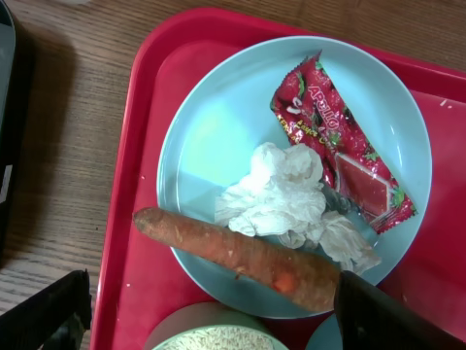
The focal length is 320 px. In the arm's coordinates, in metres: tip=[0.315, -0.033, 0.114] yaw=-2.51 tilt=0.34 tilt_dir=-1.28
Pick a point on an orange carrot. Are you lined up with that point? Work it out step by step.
Orange carrot: at (293, 271)
Spot straight below the gripper: (192, 202)
Offset right in the picture ≈ 0.060 m
Offset up in the picture ≈ -0.036 m
Picture right, in the arm's axes = (cos(yaw), sin(yaw)) = (cos(-2.51), sin(-2.51)) = (-0.807, -0.590)
Picture up, in the arm's axes = (-sin(yaw), cos(yaw)) = (0.590, -0.807)
Move = offset right × picture right + offset up × picture up = 0.060 × (-0.807, -0.590) + (-0.036) × (0.590, -0.807) = (-0.070, -0.006) m
Target = tip + move = (0.315, -0.033) + (-0.070, -0.006) = (0.245, -0.039) m
Distance to move = √((-0.070)² + (-0.006)²) = 0.070 m
Lined up (within 0.02 m)? 0.070 ≥ 0.02, so no
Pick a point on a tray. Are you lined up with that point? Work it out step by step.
Tray: at (446, 280)
Spot straight below the gripper: (192, 202)
Offset right in the picture ≈ 0.205 m
Offset up in the picture ≈ -0.070 m
Picture right, in the arm's axes = (cos(yaw), sin(yaw)) = (cos(-2.51), sin(-2.51)) = (-0.807, -0.590)
Picture up, in the arm's axes = (-sin(yaw), cos(yaw)) = (0.590, -0.807)
Move = offset right × picture right + offset up × picture up = 0.205 × (-0.807, -0.590) + (-0.070) × (0.590, -0.807) = (-0.207, -0.064) m
Target = tip + move = (0.315, -0.033) + (-0.207, -0.064) = (0.108, -0.097) m
Distance to move = √((-0.207)² + (-0.064)²) = 0.217 m
Lined up (within 0.02 m)? 0.217 ≥ 0.02, so no
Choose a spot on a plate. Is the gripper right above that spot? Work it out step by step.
Plate: at (224, 122)
Spot straight below the gripper: (192, 202)
Offset right in the picture ≈ 0.021 m
Offset up in the picture ≈ 0.053 m
Picture right, in the arm's axes = (cos(yaw), sin(yaw)) = (cos(-2.51), sin(-2.51)) = (-0.807, -0.590)
Picture up, in the arm's axes = (-sin(yaw), cos(yaw)) = (0.590, -0.807)
Move = offset right × picture right + offset up × picture up = 0.021 × (-0.807, -0.590) + 0.053 × (0.590, -0.807) = (0.014, -0.055) m
Target = tip + move = (0.315, -0.033) + (0.014, -0.055) = (0.329, -0.088) m
Distance to move = √(0.014² + (-0.055)²) = 0.057 m
Lined up (within 0.02 m)? 0.057 ≥ 0.02, so no
